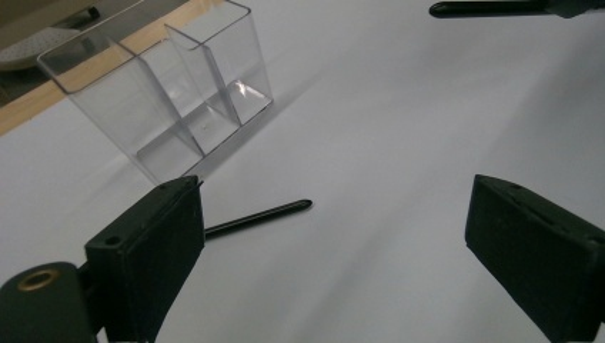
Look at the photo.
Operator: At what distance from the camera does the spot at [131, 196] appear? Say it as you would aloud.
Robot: Twenty-five centimetres.
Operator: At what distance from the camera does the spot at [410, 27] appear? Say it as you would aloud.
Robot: Thirty-three centimetres.
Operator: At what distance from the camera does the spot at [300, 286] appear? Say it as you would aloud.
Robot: Nineteen centimetres.
